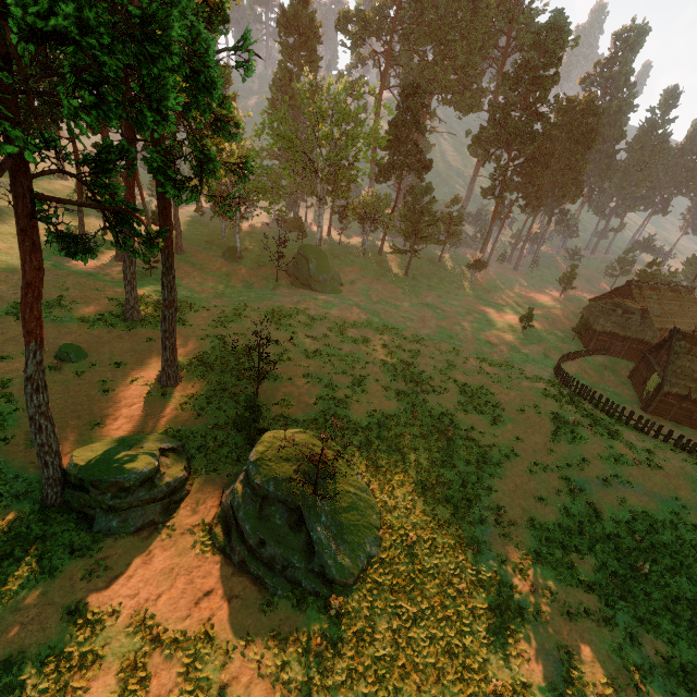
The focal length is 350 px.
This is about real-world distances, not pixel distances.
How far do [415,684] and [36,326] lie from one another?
18.5m

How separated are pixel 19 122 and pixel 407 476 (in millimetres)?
20560

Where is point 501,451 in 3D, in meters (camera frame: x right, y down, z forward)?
(10.47, 7.04, 23.84)

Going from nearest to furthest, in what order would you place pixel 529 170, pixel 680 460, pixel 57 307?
pixel 680 460 → pixel 57 307 → pixel 529 170

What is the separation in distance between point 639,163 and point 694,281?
26.6 metres

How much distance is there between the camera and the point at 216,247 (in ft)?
170

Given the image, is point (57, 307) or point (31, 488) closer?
point (31, 488)

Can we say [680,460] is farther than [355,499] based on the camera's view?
Yes

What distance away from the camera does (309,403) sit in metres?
24.7

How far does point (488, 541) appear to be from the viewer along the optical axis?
17641mm

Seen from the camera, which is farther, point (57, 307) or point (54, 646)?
point (57, 307)

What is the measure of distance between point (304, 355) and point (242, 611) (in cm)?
1958

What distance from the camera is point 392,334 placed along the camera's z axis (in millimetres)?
38125

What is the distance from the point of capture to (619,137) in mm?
71125

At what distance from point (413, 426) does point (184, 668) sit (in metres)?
17.3

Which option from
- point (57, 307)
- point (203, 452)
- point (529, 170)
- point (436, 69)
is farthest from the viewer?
point (529, 170)

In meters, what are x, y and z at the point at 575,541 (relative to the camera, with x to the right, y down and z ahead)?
(11.81, 10.05, 18.12)

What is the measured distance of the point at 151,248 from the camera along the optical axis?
585 inches

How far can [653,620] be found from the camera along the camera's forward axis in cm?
1522

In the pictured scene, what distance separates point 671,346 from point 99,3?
46.5m

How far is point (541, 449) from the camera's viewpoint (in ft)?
79.4

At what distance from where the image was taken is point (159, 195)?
59.2ft

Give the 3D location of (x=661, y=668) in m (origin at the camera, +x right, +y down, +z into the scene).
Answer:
(12.12, 12.37, 13.49)
